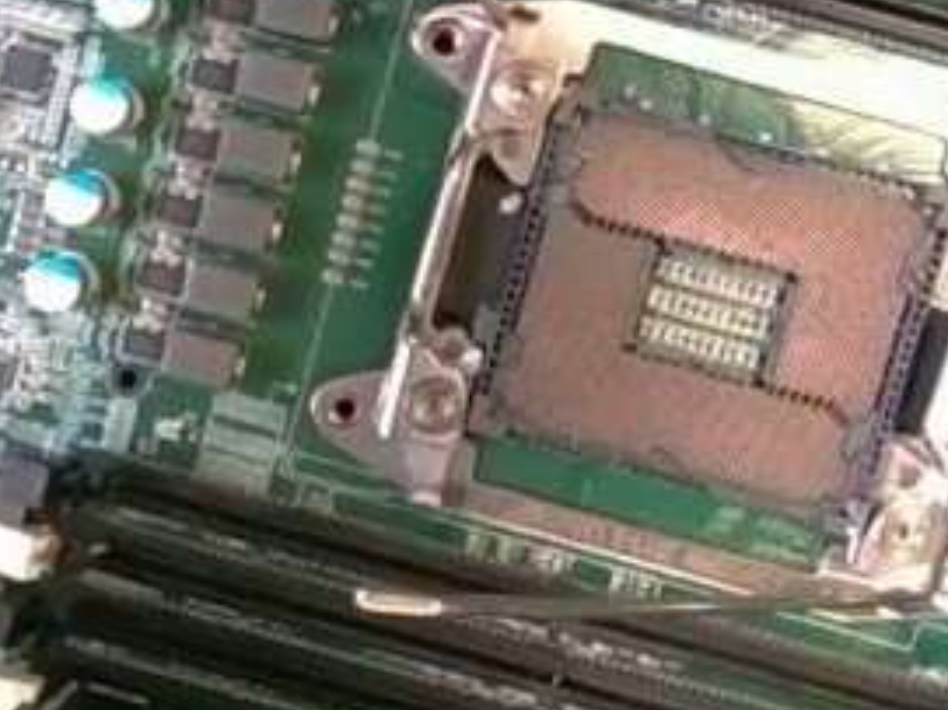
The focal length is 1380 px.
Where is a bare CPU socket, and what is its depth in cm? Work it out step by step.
Pixel: (725, 288)
Endpoints: (512, 261), (909, 363)
Apparent size = sqrt((909 - 512)^2 + (363 - 261)^2) = 410 px
Real size: about 5.9 cm
Distance from the camera = focal length * real size / apparent size = 1380 * 5.9 / 410 = 19.9 cm
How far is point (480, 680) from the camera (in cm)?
20.6
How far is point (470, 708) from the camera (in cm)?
20.3
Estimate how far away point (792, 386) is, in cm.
20.0
